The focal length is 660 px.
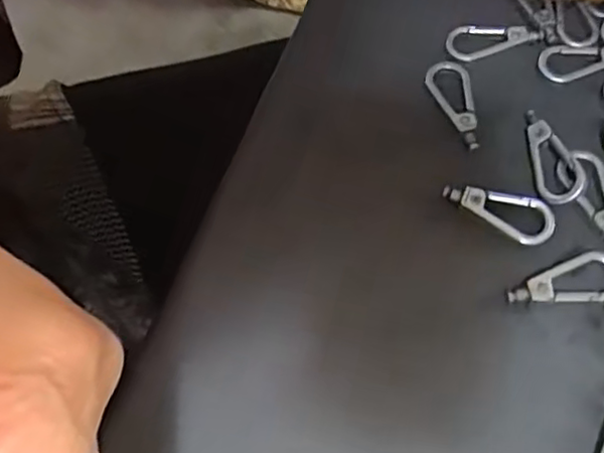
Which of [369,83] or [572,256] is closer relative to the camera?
[572,256]

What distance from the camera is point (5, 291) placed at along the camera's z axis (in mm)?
154

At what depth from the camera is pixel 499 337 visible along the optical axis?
0.645ft

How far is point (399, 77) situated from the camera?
23.3cm

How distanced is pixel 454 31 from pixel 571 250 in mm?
92

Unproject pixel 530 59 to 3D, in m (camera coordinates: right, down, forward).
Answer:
(0.083, -0.061, 0.230)

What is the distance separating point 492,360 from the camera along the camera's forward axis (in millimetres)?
196

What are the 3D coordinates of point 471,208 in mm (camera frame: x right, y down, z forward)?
(55, -6, 208)

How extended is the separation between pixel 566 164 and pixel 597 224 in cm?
2.3

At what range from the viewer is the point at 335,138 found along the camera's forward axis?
227 millimetres

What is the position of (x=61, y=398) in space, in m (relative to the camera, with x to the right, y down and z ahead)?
(-0.045, 0.033, 0.143)

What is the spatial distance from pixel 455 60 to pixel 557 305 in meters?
0.095

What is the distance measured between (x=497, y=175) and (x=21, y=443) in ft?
0.482

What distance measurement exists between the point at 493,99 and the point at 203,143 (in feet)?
0.665

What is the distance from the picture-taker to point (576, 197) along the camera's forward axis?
0.203 m

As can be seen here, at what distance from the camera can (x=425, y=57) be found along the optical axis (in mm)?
233

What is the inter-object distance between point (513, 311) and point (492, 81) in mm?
83

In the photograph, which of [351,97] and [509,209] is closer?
[509,209]

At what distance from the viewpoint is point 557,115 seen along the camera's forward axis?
0.223 metres

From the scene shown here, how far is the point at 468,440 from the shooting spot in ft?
0.622

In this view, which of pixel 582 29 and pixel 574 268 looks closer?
pixel 574 268
